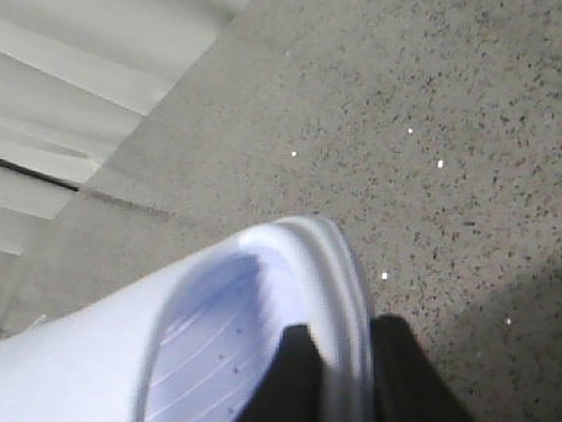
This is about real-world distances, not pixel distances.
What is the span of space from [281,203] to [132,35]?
344mm

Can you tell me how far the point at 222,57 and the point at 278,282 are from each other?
56.2 centimetres

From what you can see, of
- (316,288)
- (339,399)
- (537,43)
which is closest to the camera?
(339,399)

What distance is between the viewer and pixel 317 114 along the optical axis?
473 millimetres

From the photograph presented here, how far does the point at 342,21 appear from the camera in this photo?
488 millimetres

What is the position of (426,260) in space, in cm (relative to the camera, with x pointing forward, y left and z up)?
(32.8, -6.8, -2.3)

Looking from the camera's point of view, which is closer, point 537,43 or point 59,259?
point 537,43

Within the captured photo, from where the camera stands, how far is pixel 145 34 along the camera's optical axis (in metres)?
0.733

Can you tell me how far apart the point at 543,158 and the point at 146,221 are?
19.41 inches

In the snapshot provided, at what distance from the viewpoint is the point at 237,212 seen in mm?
534

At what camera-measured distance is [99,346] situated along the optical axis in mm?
156

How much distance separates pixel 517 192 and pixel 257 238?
18.6 cm

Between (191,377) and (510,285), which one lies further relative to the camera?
(510,285)

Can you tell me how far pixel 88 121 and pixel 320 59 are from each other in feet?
1.468

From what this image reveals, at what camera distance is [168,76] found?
2.567ft

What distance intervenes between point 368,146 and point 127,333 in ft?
0.894

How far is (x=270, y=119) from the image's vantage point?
0.538m

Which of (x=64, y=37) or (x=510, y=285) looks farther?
(x=64, y=37)

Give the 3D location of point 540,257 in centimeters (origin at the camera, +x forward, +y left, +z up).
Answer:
(26.9, -10.0, -1.8)

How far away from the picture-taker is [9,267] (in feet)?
4.053

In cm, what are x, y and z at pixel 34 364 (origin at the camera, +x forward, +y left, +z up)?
(17.0, 5.5, -3.4)

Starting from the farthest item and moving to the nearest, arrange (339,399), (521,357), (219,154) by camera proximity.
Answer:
(219,154) → (521,357) → (339,399)

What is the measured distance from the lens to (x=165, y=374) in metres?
0.171
